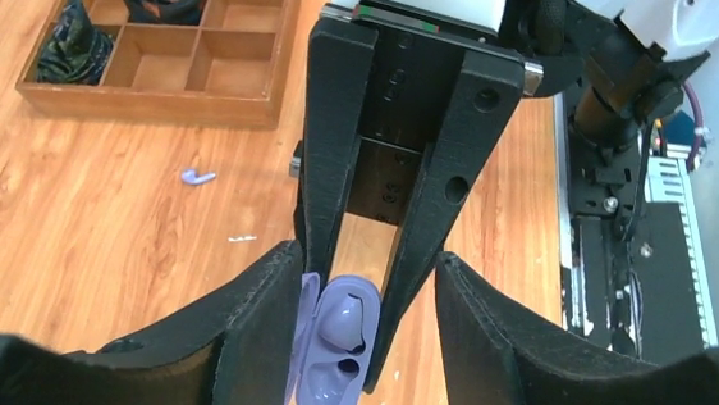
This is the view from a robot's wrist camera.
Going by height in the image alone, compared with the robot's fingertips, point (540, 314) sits lower.
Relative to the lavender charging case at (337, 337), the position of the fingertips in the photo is higher.
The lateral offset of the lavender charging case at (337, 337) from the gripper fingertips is 8 mm to the left.
